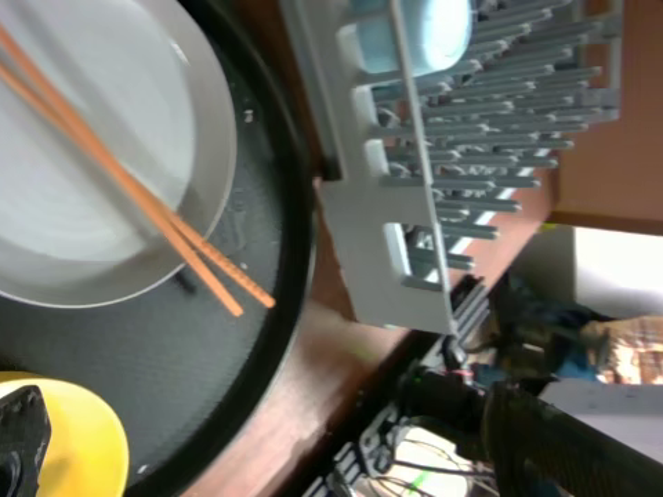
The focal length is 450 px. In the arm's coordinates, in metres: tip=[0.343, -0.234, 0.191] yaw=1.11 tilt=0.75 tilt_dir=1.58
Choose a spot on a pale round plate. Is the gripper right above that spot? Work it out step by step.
Pale round plate: at (14, 209)
Going straight down, the gripper lands at: (39, 269)
Offset right in the picture ≈ -0.010 m
Offset up in the picture ≈ 0.033 m
Picture right, in the arm's axes = (cos(yaw), sin(yaw)) = (cos(1.11), sin(1.11)) = (0.445, 0.896)
Picture up, in the arm's axes = (-sin(yaw), cos(yaw)) = (-0.896, 0.445)
Move = offset right × picture right + offset up × picture up = -0.010 × (0.445, 0.896) + 0.033 × (-0.896, 0.445) = (-0.034, 0.006) m
Goal = tip + move = (0.343, -0.234) + (-0.034, 0.006) = (0.309, -0.228) m
Length of the move = √((-0.034)² + 0.006²) = 0.035 m
Lined up (within 0.02 m)? 0.035 ≥ 0.02, so no
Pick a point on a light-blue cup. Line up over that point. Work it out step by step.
Light-blue cup: at (438, 20)
Going straight down, the gripper lands at: (39, 269)
Offset right in the picture ≈ 0.221 m
Offset up in the picture ≈ 0.155 m
Picture right, in the arm's axes = (cos(yaw), sin(yaw)) = (cos(1.11), sin(1.11)) = (0.445, 0.896)
Picture up, in the arm's axes = (-sin(yaw), cos(yaw)) = (-0.896, 0.445)
Move = offset right × picture right + offset up × picture up = 0.221 × (0.445, 0.896) + 0.155 × (-0.896, 0.445) = (-0.041, 0.267) m
Goal = tip + move = (0.343, -0.234) + (-0.041, 0.267) = (0.302, 0.033) m
Length of the move = √((-0.041)² + 0.267²) = 0.270 m
Lined up already (within 0.02 m)? 0.270 ≥ 0.02, so no
